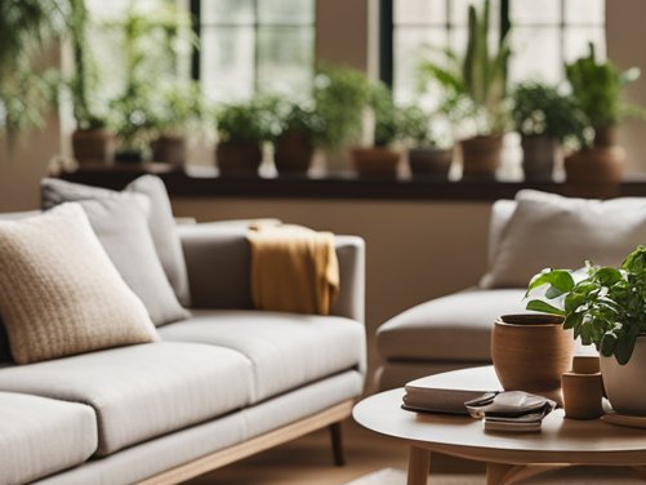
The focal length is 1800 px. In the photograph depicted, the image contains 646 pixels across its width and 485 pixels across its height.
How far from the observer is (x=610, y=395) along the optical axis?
146 inches

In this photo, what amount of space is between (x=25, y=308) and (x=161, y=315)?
746 mm

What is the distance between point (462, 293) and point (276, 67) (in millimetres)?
1881

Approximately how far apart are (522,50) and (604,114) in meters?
0.75

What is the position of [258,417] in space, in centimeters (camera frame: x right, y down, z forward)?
(-18, 49, 511)

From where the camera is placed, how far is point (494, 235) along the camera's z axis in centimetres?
651

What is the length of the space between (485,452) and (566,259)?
2.71 metres

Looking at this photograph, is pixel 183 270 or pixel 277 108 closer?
pixel 183 270

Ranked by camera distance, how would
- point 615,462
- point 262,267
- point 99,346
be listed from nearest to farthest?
point 615,462, point 99,346, point 262,267

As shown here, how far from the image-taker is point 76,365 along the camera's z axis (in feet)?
15.4

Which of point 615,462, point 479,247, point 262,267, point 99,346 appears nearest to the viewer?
point 615,462

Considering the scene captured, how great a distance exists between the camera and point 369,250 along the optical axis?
725 cm

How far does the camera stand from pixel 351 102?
7.20 metres

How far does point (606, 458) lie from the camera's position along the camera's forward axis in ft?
11.3

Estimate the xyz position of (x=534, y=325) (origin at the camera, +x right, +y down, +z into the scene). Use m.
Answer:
(0.47, 0.18, 3.96)

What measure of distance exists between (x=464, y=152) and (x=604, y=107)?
60 cm

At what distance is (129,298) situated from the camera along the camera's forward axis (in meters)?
5.16

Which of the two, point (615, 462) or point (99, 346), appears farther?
point (99, 346)

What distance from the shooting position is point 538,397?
3.79 m

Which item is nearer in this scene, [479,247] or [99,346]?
[99,346]

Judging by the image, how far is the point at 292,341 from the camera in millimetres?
5403

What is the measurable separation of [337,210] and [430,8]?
101 centimetres

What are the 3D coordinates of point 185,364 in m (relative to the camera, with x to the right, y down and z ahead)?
(-0.36, 0.32, 4.81)
